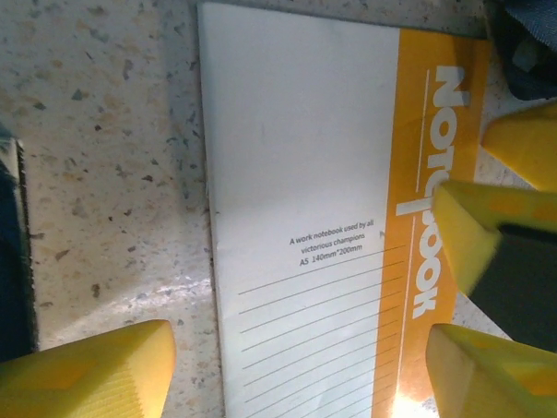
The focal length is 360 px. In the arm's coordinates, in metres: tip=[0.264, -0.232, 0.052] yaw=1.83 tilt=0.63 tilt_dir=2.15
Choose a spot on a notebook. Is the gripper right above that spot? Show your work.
Notebook: pixel (338, 122)
Going straight down, the gripper lands at: (235, 281)
Gap right in the image ≈ 0.044 m
Gap up in the image ≈ 0.052 m
Image right, in the arm's axes = (cos(yaw), sin(yaw)) = (cos(1.83), sin(1.83)) = (-0.256, 0.967)
Image up, in the arm's axes = (-sin(yaw), cos(yaw)) = (-0.967, -0.256)
Move = gap right × image right + gap up × image up = 0.044 × (-0.256, 0.967) + 0.052 × (-0.967, -0.256) = (-0.062, 0.029) m
Goal = tip + move = (0.264, -0.232) + (-0.062, 0.029) = (0.202, -0.203) m
Length of the move = √((-0.062)² + 0.029²) = 0.068 m
Lined up (within 0.02 m)? 0.068 ≥ 0.02, so no
